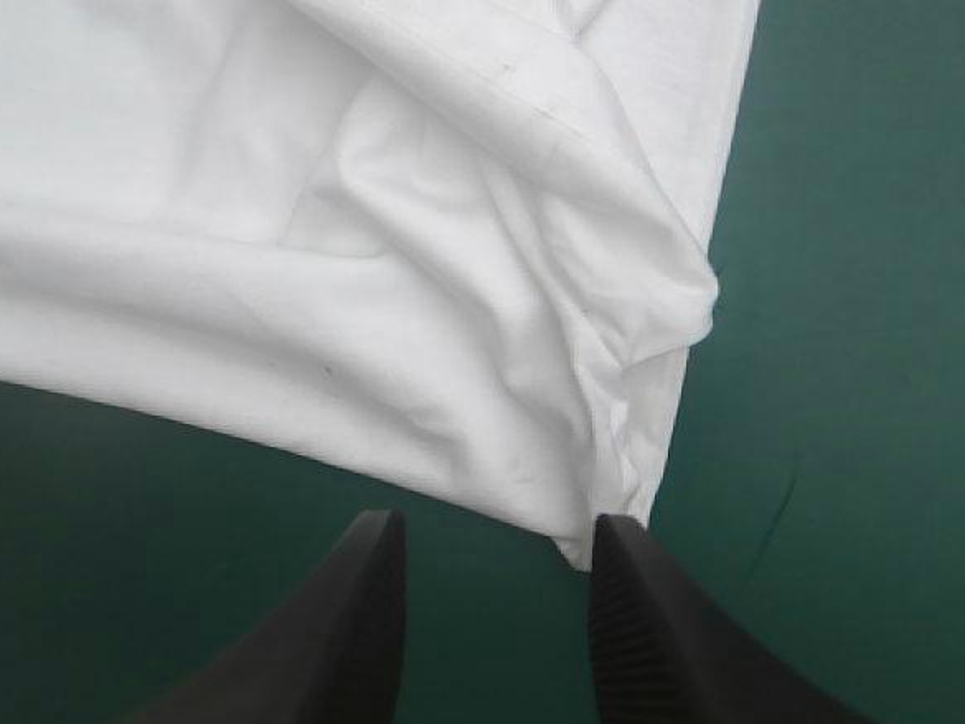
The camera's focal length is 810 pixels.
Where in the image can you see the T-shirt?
<373, 246>

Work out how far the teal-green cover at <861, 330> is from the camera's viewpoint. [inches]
9.5 inches

